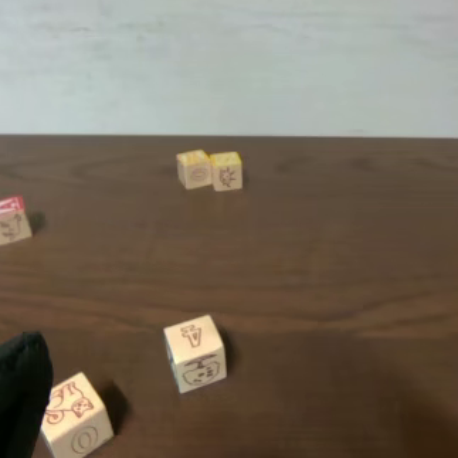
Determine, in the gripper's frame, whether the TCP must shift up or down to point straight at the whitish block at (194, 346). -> Down
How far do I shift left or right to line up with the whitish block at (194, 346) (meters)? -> 0.044 meters to the left
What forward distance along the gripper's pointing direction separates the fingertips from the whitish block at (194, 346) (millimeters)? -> About 141 millimeters
